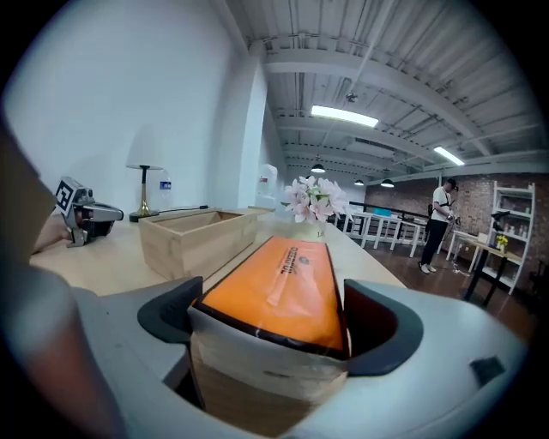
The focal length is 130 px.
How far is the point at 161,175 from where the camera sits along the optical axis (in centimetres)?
54.6

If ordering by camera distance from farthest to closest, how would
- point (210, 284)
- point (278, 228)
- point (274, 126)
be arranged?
point (274, 126), point (278, 228), point (210, 284)

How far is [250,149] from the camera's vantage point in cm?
123.2

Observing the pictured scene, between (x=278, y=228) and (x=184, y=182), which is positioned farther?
(x=184, y=182)

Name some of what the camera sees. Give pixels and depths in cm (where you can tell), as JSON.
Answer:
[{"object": "container", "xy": [193, 241], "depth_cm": 13.9}, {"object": "pack", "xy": [279, 284]}]

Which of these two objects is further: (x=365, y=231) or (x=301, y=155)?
(x=301, y=155)

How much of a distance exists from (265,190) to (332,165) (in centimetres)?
374.2

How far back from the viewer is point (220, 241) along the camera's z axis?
0.195m

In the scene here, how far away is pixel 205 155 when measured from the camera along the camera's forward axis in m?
0.945

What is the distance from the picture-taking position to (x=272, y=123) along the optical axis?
2.620m

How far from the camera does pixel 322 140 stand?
357.8cm

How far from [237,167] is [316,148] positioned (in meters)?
3.974

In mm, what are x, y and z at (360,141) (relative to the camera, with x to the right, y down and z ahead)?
(2288, -2025, 2765)

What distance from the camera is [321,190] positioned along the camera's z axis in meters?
0.305

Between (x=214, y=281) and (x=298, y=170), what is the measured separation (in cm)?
491.5

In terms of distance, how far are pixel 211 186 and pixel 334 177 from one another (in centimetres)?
452.6

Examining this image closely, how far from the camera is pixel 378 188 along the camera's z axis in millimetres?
4020

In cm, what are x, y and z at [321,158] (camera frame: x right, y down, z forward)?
(171.3, -219.4, 432.8)
